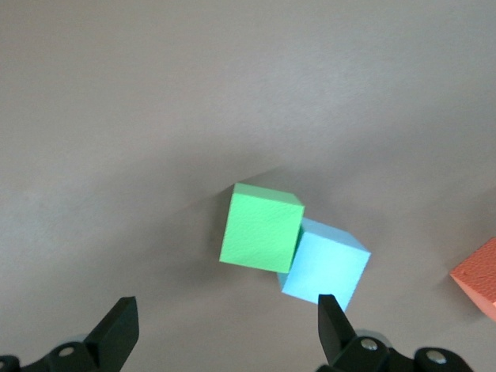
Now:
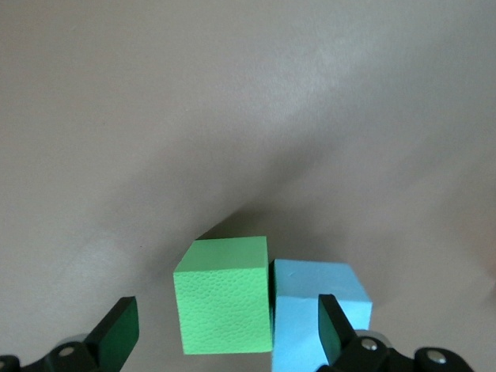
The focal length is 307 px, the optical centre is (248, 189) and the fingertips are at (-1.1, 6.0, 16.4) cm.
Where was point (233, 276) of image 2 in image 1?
[278, 207]
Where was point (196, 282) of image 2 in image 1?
[250, 204]
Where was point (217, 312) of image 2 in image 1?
[257, 232]
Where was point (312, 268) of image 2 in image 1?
[324, 226]
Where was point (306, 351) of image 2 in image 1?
[312, 279]
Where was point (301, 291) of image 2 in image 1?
[320, 233]
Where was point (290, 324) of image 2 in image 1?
[308, 255]
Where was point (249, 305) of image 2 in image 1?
[284, 232]
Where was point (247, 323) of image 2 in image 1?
[277, 246]
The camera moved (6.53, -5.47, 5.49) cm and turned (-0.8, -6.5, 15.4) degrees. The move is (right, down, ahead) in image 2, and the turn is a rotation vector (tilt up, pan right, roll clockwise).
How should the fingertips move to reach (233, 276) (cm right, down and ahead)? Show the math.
In image 1: (278, 207)
Lens distortion: small
Corrected for the turn = (278, 207) rotated by (0.8, 6.5, -15.4) degrees = (316, 190)
Disparity in y = 190 − 276 = -86 px
Pixels from centre = 190 − 189 = 1 px
Depth = (focal length × move down − pixels from centre × move ahead) ÷ disparity = (307 × (-5.47) − 1 × 5.49) ÷ (-86) = (-1679.29 − 5.49) ÷ (-86) = -1684.78 ÷ (-86) = 19.6 cm
Right of the camera = (x − centre x) × depth ÷ focal length = (233 − 248) × 19.6 ÷ 307 = -1.0 cm
Down from the camera = (y − centre y) × depth ÷ focal length = (276 − 189) × 19.6 ÷ 307 = 5.6 cm
From the fingertips = (right, down, depth) − fingertips = (-1.0, 5.6, 19.6) − (-1.1, 6.0, 16.4) = (0.1, -0.4, 3.2) cm
Between the fingers? no
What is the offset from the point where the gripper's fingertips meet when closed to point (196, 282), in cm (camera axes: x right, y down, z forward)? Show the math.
In image 1: (250, 204)
Lens distortion: small
Corrected for the turn = (250, 204) rotated by (0.8, 6.5, -15.4) degrees = (288, 194)
Disparity in x = 288 − 196 = 92 px
Pixels from centre = 288 − 248 = 40 px
Depth = (focal length × move right − pixels from centre × move ahead) ÷ disparity = (307 × 6.53 − 40 × 5.49) ÷ 92 = (2004.71 − 219.6) ÷ 92 = 1785.11 ÷ 92 = 19.4 cm
Right of the camera = (x − centre x) × depth ÷ focal length = (196 − 248) × 19.4 ÷ 307 = -3.3 cm
Down from the camera = (y − centre y) × depth ÷ focal length = (282 − 189) × 19.4 ÷ 307 = 5.9 cm
From the fingertips = (right, down, depth) − fingertips = (-3.3, 5.9, 19.4) − (-1.1, 6.0, 16.4) = (-2.2, -0.1, 3.0) cm
Between the fingers? no
